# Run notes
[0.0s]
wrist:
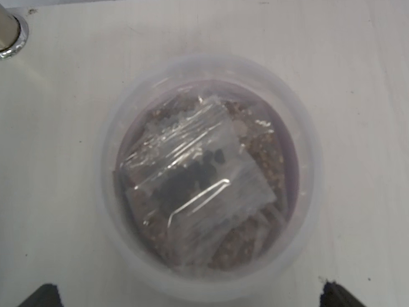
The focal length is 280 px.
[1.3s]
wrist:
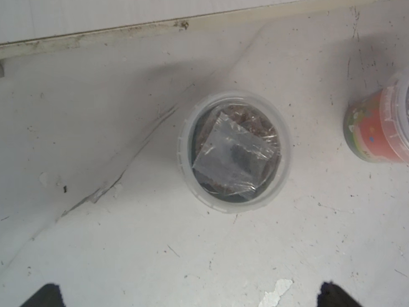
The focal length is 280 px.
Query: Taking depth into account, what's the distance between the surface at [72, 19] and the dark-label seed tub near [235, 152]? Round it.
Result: Looks like 5 in.
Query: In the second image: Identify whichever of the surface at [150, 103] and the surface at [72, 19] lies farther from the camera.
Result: The surface at [150, 103].
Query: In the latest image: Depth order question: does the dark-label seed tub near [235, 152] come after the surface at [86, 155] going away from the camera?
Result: no
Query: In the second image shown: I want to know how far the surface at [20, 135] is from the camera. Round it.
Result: Around 8 in.
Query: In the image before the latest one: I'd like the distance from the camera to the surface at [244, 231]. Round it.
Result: Close to 3 in.
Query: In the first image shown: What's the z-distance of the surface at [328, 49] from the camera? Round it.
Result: I'd say 6 in.
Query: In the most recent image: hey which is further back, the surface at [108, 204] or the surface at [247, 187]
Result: Farther: the surface at [108, 204]
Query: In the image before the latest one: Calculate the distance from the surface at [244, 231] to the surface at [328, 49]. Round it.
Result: Estimated: 5 in.
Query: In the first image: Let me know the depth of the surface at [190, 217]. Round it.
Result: Its depth is about 3 in.
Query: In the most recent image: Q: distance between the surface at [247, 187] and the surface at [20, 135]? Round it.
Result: Roughly 7 in.
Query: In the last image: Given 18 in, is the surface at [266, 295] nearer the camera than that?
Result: yes
